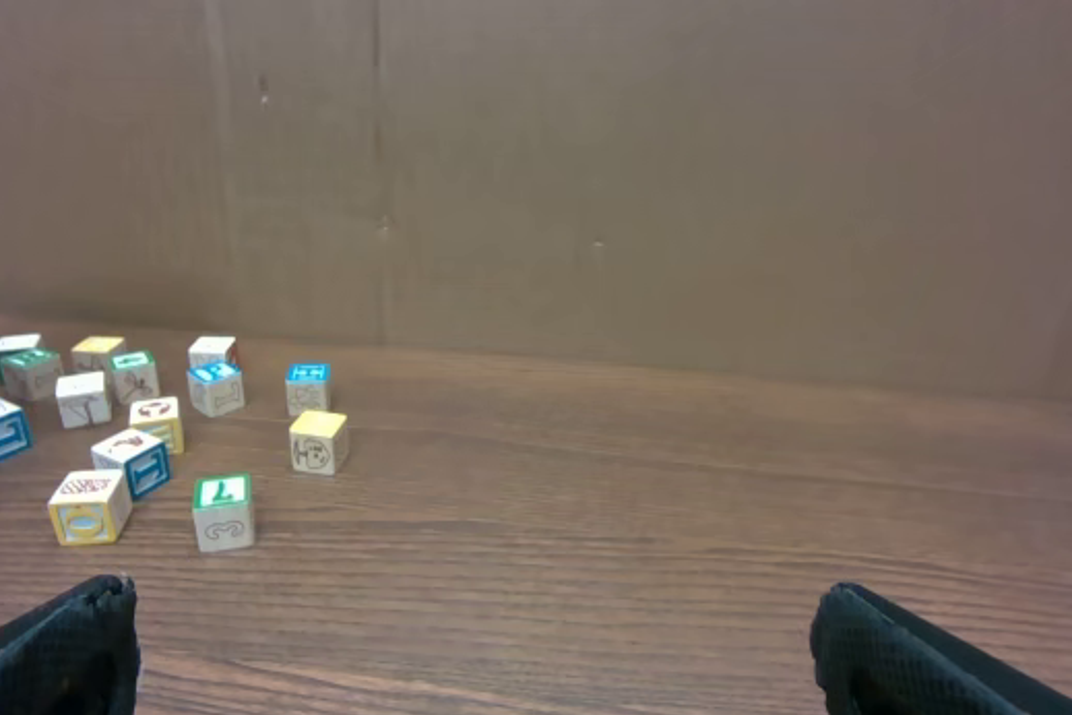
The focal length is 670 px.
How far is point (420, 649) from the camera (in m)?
0.321
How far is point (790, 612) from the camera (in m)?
0.351
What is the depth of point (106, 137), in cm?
59.7
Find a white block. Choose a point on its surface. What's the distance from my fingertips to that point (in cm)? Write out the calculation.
Where the fingertips would meet: at (492, 615), depth ≈ 9.5 cm
White block: at (79, 389), depth ≈ 47.9 cm
Forward = object depth - fingertip depth = 47.9 - 9.5 = 38.4 cm
Right of the fingertips ≈ -29.8 cm
Down from the fingertips ≈ -2.0 cm
Total distance = sqrt(forward^2 + right^2 + down^2) = sqrt(38.4^2 + (-29.8)^2 + (-2.0)^2) = 48.6 cm
